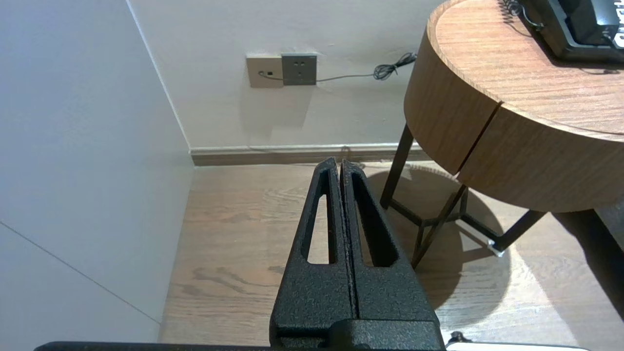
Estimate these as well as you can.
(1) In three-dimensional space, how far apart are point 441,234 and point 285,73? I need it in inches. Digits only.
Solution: 25.4
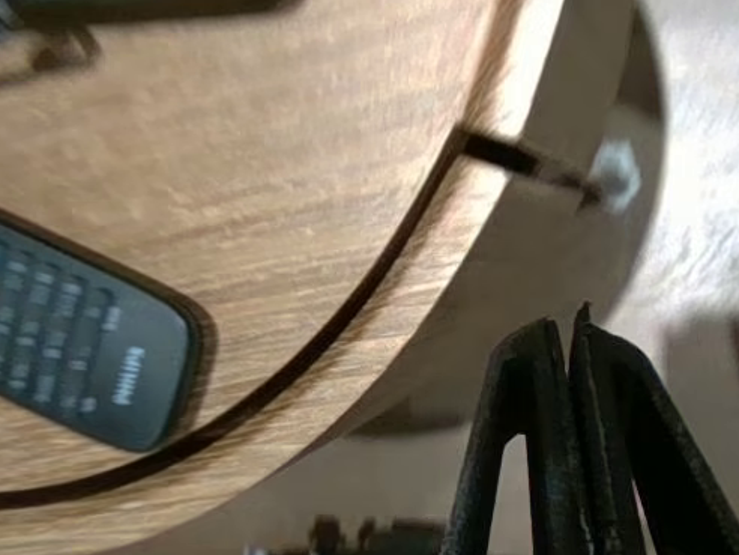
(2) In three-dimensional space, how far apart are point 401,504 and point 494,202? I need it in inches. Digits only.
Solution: 26.7
